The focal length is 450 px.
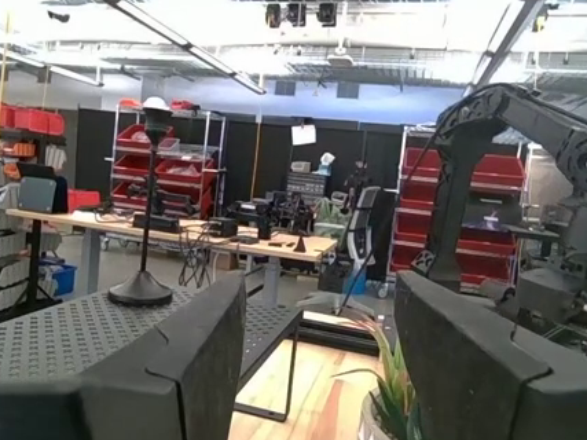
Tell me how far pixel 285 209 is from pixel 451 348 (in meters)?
2.433

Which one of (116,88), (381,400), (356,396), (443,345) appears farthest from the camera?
(116,88)

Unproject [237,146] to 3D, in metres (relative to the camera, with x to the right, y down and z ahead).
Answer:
(-0.600, -0.779, 4.693)

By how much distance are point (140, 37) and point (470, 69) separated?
3.383 meters

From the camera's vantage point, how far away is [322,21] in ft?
12.314

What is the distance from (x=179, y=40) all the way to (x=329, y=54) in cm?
147.4

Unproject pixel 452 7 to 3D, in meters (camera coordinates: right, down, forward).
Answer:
(1.231, -1.644, 3.438)

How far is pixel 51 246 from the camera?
3.068 m

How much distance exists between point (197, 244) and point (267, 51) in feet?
10.294

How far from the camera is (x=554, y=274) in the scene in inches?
17.65

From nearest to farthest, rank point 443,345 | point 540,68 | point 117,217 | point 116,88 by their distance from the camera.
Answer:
point 443,345
point 117,217
point 540,68
point 116,88

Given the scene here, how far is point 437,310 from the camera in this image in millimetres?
82

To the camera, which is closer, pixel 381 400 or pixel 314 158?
pixel 381 400

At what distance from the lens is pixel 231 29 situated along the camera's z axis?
4180 mm

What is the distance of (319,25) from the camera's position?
390.9 cm

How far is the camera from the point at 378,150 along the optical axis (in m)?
4.551

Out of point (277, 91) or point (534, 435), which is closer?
point (534, 435)

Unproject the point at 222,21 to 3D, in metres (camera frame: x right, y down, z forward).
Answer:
(-0.654, -1.809, 4.007)

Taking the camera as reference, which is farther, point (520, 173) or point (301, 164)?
point (301, 164)

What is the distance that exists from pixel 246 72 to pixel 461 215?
14.573ft

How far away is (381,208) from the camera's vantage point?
3.658 metres

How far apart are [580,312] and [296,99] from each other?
4.591 m

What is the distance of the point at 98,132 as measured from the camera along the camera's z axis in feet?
16.161
